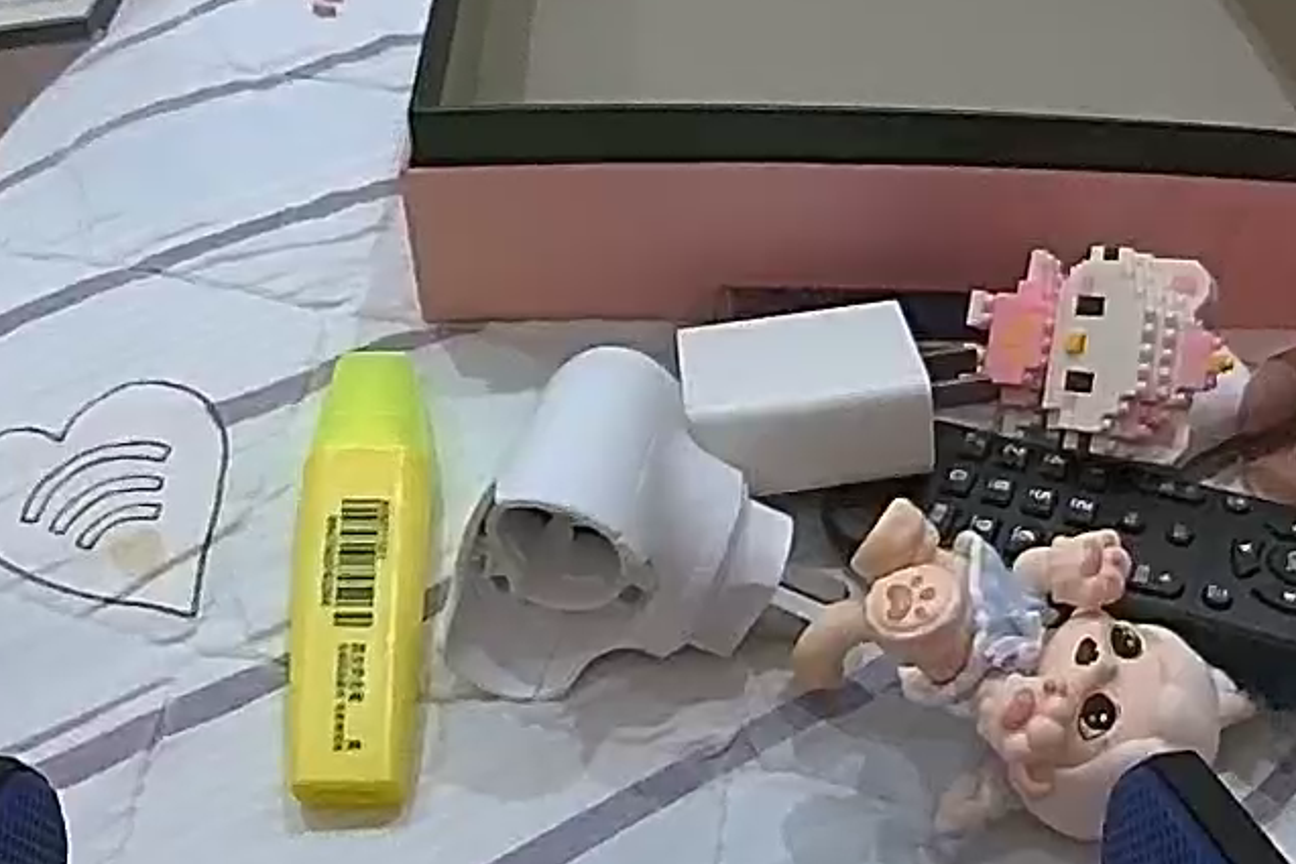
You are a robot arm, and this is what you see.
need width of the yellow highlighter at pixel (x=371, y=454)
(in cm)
Close to 2.6 cm.

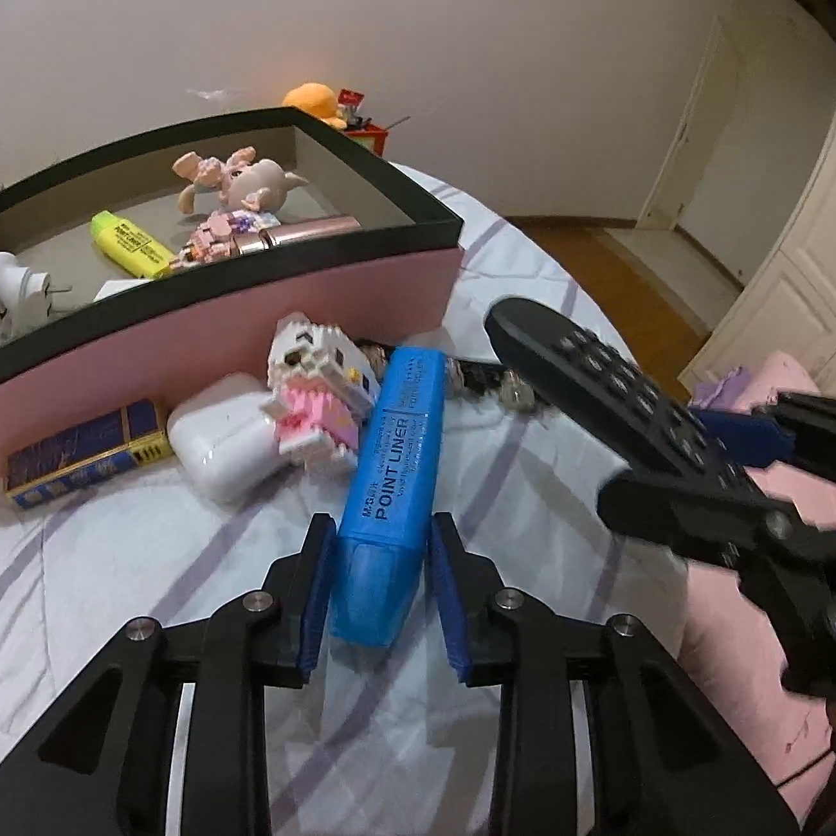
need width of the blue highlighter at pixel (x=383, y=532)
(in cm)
Close to 2.4 cm.

